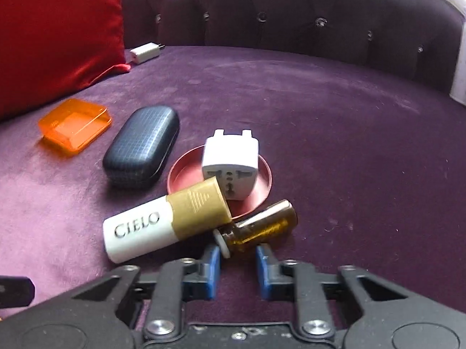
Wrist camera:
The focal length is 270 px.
Q1. Distance of the small white charger seen at (146, 52) relative to the orange box seen at (74, 129), in cm?
A1. Approx. 19.4 cm

Q2. Can I get the width of the white plug adapter seen at (230, 163), in cm?
A2. Approx. 3.6 cm

Q3. For the dark blue case seen at (141, 146) and the white plug adapter seen at (230, 163), whose distance to the camera is larger?
A3. The dark blue case

Q4. What's the length of the vector from the dark blue case seen at (141, 146) to the white plug adapter seen at (230, 163), in cm?
A4. Approx. 7.6 cm

Q5. Determine whether the orange box seen at (74, 129) or the small amber bottle seen at (261, 226) is closer to the camera.
A5. The small amber bottle

